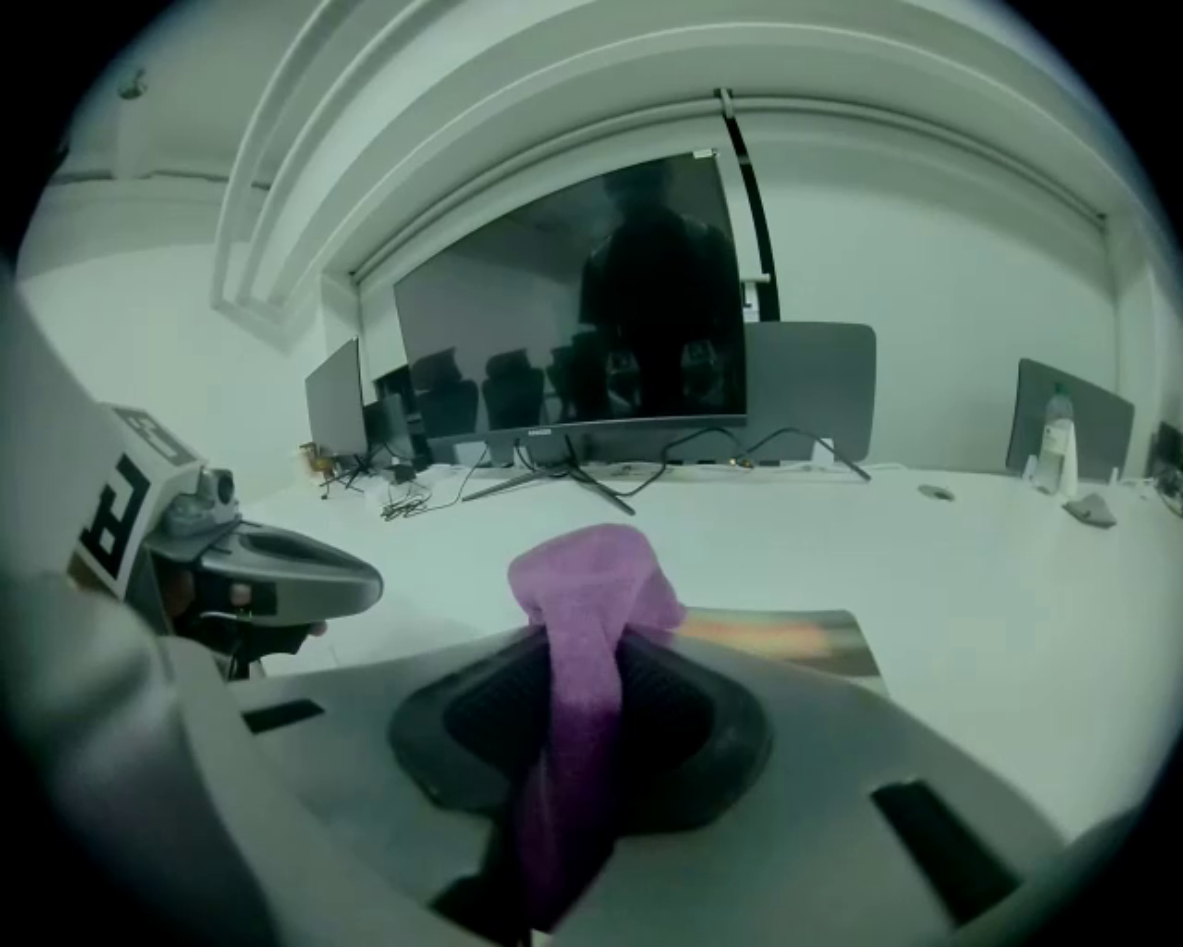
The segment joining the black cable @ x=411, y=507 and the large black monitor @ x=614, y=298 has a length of 0.510 m.
